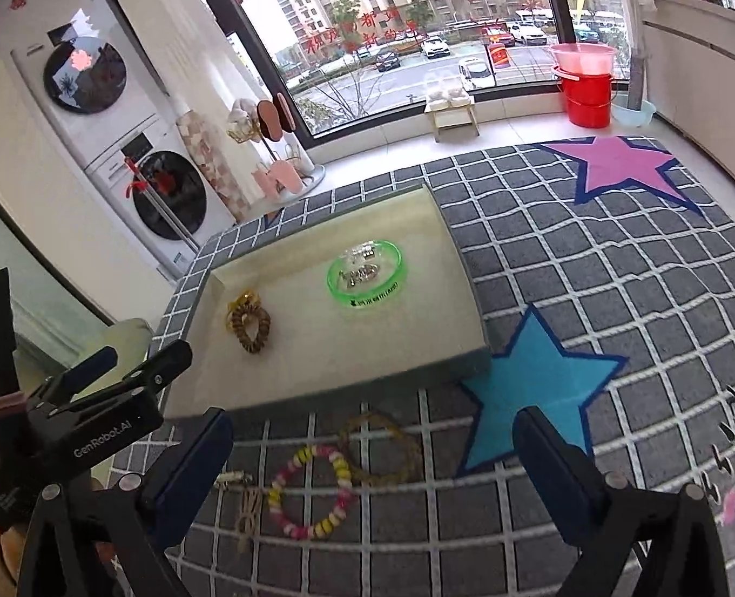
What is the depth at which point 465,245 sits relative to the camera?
30.0 cm

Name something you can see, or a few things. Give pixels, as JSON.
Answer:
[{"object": "brown ring", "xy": [381, 446]}, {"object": "bead bracelet", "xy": [311, 492]}]

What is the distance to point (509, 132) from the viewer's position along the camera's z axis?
151.4 centimetres

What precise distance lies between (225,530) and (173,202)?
165.8 cm

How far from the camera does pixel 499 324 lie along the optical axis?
0.763ft

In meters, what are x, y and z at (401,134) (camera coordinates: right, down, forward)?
(0.201, -0.996, 1.830)

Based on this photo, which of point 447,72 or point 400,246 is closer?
point 400,246

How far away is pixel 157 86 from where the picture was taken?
1423 millimetres

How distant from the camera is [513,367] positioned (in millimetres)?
207

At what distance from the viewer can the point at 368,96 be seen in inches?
69.22

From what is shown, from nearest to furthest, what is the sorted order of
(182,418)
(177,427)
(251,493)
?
(251,493) → (182,418) → (177,427)

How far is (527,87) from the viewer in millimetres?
1465

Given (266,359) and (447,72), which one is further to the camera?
(447,72)

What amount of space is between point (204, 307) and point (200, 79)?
1.85 meters

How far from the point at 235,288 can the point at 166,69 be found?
1.97 m

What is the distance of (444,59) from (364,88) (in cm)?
51.5

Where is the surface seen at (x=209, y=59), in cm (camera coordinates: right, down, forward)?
(-91.5, -140.5, 139.9)

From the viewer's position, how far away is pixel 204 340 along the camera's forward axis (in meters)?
0.35
